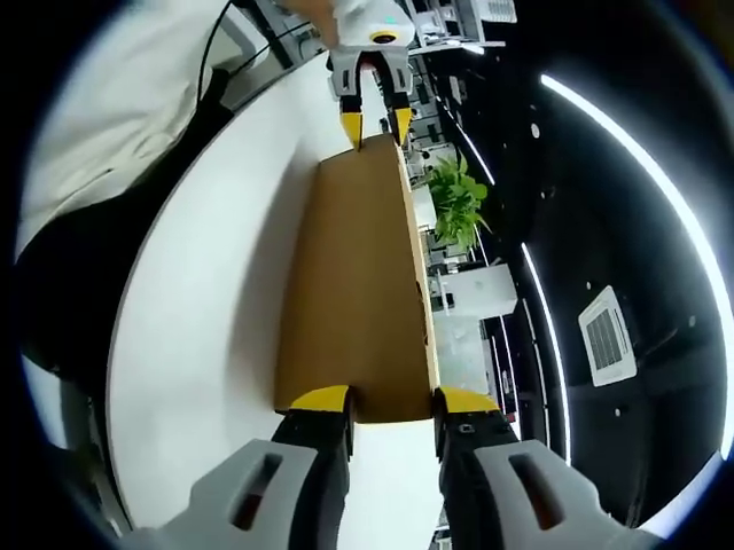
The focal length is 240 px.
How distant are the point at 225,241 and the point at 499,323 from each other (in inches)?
239.42

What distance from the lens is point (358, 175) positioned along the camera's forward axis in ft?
0.767

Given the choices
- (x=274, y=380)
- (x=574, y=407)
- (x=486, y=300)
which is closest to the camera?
(x=274, y=380)

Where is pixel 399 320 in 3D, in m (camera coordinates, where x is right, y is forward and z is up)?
(0.008, 0.137, -0.024)

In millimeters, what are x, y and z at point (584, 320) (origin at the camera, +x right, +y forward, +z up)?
(2387, 2126, -494)

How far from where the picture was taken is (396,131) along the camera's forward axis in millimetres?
256

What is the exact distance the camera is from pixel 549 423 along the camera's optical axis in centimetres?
348.2

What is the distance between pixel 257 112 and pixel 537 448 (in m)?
0.294

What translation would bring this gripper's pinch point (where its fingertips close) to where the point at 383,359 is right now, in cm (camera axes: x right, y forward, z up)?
(-1.2, 0.0, 1.1)

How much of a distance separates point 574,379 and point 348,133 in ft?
13.629

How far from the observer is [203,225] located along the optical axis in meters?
0.112

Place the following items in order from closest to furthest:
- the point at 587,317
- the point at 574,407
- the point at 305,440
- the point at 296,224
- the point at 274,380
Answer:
the point at 305,440 < the point at 274,380 < the point at 296,224 < the point at 587,317 < the point at 574,407

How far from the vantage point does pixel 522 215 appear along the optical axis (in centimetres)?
378.6

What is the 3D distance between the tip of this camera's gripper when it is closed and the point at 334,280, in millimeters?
85

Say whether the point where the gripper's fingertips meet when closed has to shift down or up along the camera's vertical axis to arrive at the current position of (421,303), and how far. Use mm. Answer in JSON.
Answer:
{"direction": "up", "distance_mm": 41}

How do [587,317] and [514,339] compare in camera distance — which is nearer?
[587,317]

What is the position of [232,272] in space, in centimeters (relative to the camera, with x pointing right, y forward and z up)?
(-9.8, 13.3, 0.5)

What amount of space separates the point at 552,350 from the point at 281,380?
4765 mm

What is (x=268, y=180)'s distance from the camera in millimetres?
182

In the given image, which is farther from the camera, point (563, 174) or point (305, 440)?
point (563, 174)

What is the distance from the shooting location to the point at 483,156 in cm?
455.3

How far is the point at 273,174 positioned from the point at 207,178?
0.082m

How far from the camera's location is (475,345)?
1.190 meters

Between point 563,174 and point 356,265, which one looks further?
point 563,174

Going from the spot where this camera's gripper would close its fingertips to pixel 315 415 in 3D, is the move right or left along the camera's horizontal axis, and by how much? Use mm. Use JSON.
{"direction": "left", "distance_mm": 38}

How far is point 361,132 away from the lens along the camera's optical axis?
0.243 metres

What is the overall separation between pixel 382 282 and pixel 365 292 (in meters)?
0.013
